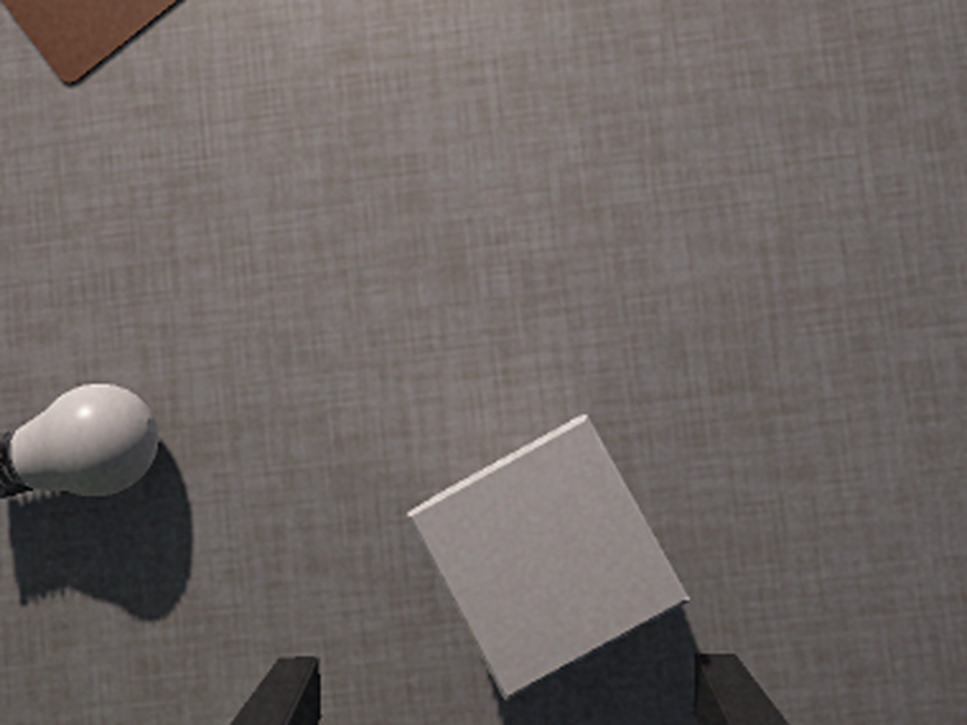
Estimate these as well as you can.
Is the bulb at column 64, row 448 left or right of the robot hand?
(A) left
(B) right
(A) left
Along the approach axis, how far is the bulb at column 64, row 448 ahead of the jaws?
0.6 inches
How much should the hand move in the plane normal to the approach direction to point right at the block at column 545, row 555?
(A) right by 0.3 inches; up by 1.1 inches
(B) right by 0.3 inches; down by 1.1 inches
(A) right by 0.3 inches; up by 1.1 inches
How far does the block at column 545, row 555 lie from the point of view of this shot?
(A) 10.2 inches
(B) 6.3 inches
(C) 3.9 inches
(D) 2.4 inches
(B) 6.3 inches
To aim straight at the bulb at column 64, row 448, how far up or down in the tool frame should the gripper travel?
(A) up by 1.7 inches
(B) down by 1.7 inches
(A) up by 1.7 inches
